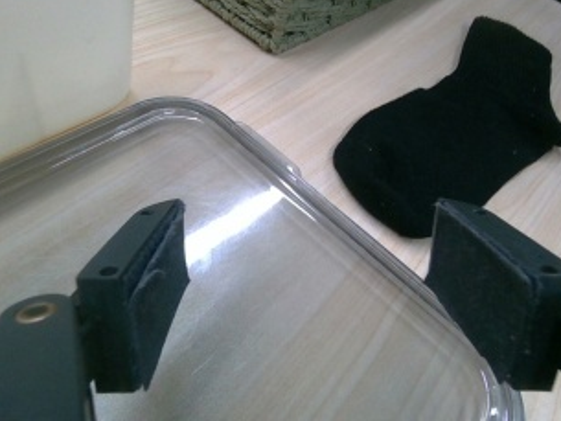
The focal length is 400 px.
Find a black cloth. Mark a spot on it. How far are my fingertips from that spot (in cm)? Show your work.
Where the fingertips would meet: pixel (305, 227), depth ~ 11.4 cm
Black cloth: pixel (447, 140), depth ~ 23.5 cm
Forward = object depth - fingertip depth = 23.5 - 11.4 = 12.1 cm
Right of the fingertips ~ 9.5 cm
Down from the fingertips ~ -4.3 cm
Straight-line distance = sqrt(forward**2 + right**2 + down**2) = sqrt(12.1**2 + 9.5**2 + (-4.3)**2) = 16.0 cm
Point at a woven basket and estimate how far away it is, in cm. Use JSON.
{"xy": [282, 11], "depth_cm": 22.8}
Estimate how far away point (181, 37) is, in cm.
24.0
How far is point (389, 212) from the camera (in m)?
0.192
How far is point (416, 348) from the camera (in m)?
0.158
